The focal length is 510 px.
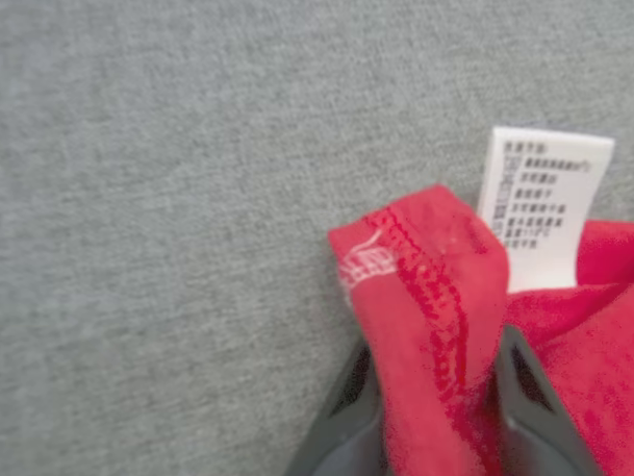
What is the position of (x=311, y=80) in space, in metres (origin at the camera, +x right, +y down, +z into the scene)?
(-0.001, -0.035, 0.121)

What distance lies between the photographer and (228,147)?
4.49 inches

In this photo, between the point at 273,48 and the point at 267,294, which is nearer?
the point at 267,294

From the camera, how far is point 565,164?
8.9cm

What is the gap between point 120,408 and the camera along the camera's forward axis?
9.5cm

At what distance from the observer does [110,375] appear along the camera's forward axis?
0.097 metres

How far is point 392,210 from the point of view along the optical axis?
0.097 metres

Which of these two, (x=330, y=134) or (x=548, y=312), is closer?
(x=548, y=312)

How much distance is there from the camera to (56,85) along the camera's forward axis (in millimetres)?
119

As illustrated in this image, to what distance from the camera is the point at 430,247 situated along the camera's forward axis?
0.089m

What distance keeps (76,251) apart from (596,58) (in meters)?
0.127

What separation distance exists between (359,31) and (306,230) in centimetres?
5.3

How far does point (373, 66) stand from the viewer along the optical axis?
0.123 metres

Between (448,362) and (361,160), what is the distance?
5.0cm

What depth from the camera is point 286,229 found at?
0.352ft

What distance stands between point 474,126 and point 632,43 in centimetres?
5.9

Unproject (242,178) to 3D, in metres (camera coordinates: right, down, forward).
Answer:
(-0.014, -0.012, 0.112)

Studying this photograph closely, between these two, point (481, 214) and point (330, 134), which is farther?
point (330, 134)

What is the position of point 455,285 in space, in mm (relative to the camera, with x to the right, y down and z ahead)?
(23, 8, 83)

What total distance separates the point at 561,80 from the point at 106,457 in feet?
0.413

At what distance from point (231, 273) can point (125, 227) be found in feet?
0.069
